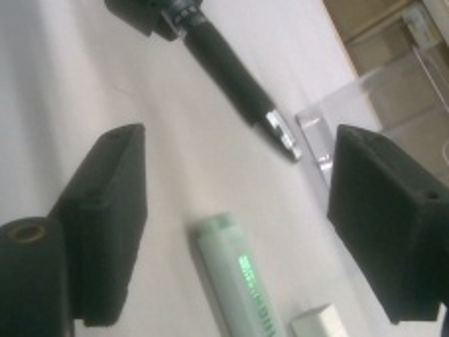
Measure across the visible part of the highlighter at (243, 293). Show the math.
Real span: about 2.3 cm
Edge pixels: (216, 304), (262, 286)
Span in the image = sqrt((262 - 216)^2 + (304 - 286)^2) = 49 px
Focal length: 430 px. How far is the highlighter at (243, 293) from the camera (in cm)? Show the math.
Depth = focal length * real span / span in the image = 430 * 2.3 / 49 = 20.2 cm
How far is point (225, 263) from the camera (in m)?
0.192
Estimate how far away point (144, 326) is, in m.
0.163
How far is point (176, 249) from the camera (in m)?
0.192
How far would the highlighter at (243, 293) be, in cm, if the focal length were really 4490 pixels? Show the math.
Depth = focal length * real span / span in the image = 4490 * 2.3 / 49 = 210.8 cm
